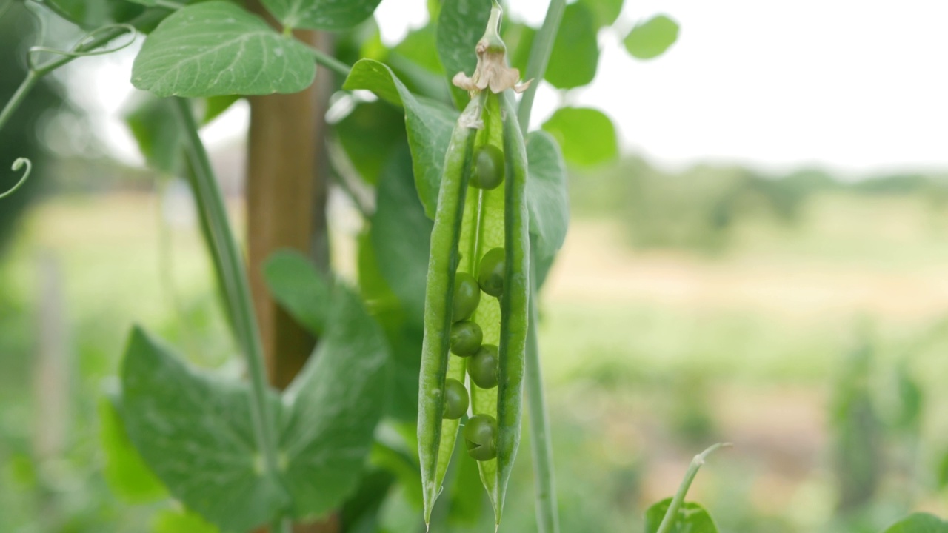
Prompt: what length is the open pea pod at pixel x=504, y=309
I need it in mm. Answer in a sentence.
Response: The estimate for the length of the open pea pod at pixel x=504, y=309 is 71 millimeters.

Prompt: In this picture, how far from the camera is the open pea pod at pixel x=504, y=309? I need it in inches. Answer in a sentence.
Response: The estimated depth of the open pea pod at pixel x=504, y=309 from the camera is 6.4 inches.

